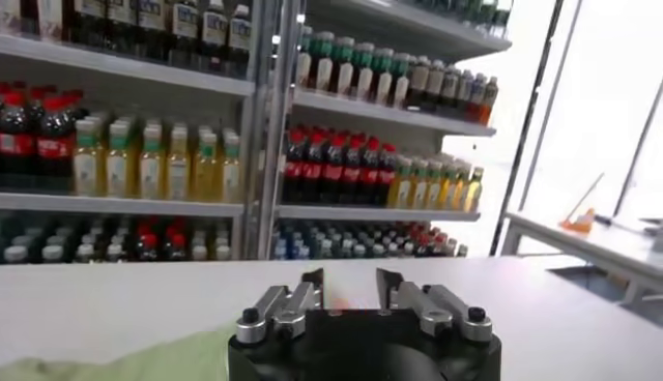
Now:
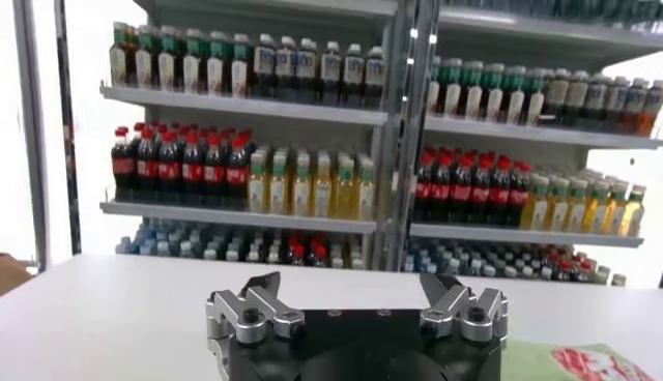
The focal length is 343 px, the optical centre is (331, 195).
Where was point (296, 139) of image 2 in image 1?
[148, 107]
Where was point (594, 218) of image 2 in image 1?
[446, 197]
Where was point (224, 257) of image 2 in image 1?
[39, 254]
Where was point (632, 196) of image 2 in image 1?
[474, 176]
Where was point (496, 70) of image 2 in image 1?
[367, 50]
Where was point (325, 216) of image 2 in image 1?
[182, 199]
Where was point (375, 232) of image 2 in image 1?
[244, 215]
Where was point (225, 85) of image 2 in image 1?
[28, 23]
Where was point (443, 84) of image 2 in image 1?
[315, 57]
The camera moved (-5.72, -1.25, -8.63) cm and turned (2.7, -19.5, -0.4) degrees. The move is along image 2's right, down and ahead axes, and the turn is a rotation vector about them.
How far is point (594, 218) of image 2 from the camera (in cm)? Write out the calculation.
Match in image 1: (446, 197)
Lens distortion: small
Corrected for the turn = (446, 197) rotated by (-2.7, 19.5, 0.4) degrees = (600, 217)
Disparity in x = 600 - 594 = 6 px, too small to triangulate
Depth ≈ 120.3 cm
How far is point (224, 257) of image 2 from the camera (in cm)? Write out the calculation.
Match in image 1: (39, 254)
Lens distortion: small
Corrected for the turn = (39, 254) rotated by (-2.7, 19.5, 0.4) degrees = (198, 257)
Disparity in x = 198 - 224 = -26 px
Pixels from centre = 198 - 331 = -133 px
Depth = (focal length · move right - pixels from centre · move ahead) / disparity = (343 · (-5.72) - (-133) · (-8.63)) / (-26) = (-1961.96 - 1147.79) / (-26) = -3109.75 / (-26) = 119.6 cm
